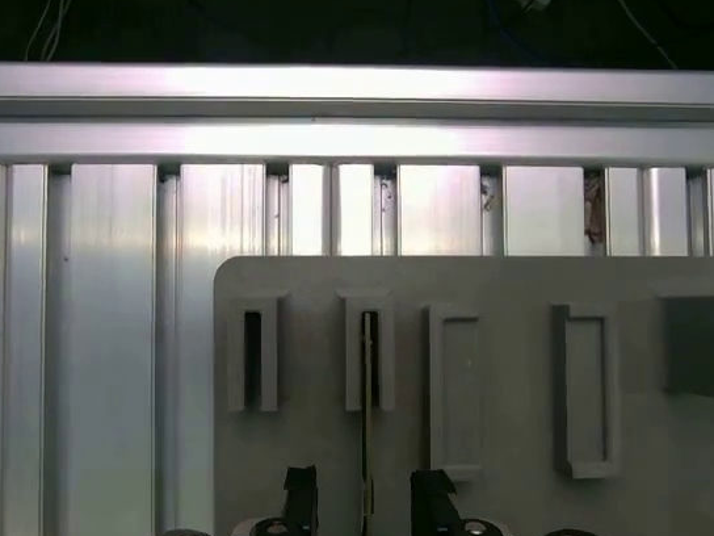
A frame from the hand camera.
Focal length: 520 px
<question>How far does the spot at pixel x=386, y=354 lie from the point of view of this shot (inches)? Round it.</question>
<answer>The camera is 6 in from the spot at pixel x=386, y=354.</answer>
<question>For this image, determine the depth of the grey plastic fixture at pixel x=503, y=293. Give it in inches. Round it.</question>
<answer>Around 7 in.</answer>
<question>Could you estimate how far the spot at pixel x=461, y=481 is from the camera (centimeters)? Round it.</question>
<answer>Roughly 18 cm.</answer>
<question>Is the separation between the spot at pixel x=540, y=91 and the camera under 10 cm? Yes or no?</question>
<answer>no</answer>
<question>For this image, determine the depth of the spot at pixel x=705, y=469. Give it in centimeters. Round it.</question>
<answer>About 19 cm from the camera.</answer>
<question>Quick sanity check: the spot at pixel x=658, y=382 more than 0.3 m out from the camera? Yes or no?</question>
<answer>no</answer>
